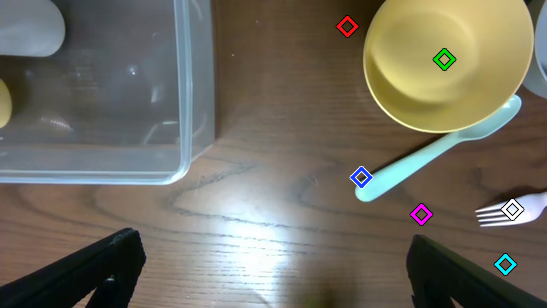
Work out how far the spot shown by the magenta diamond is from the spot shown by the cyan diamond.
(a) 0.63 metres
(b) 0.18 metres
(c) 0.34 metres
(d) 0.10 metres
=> (d) 0.10 metres
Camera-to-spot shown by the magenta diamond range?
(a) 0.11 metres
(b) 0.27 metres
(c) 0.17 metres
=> (b) 0.27 metres
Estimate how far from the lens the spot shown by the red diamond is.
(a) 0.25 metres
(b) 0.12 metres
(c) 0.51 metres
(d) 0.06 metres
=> (a) 0.25 metres
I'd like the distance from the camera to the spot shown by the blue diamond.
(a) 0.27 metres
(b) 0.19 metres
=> (a) 0.27 metres
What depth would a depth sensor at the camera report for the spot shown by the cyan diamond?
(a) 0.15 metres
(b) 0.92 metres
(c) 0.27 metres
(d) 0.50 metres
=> (c) 0.27 metres
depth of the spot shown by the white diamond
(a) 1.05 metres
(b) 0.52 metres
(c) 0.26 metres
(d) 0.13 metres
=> (c) 0.26 metres
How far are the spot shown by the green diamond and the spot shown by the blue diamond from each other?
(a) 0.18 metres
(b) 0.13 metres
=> (b) 0.13 metres
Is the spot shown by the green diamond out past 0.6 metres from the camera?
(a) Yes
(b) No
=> (b) No
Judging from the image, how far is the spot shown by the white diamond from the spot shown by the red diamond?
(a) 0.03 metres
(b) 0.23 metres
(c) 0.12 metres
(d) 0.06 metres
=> (b) 0.23 metres
